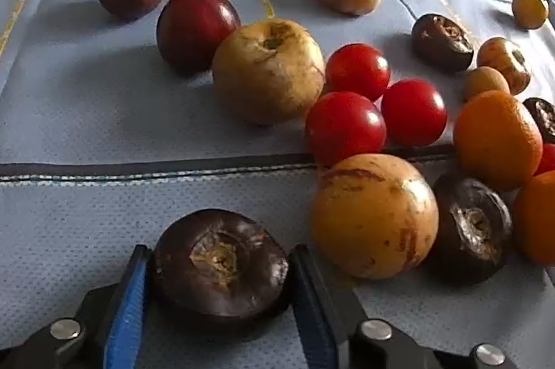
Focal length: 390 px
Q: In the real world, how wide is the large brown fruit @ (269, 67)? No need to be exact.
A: 46 millimeters.
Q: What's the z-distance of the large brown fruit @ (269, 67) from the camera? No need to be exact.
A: 144 millimeters.
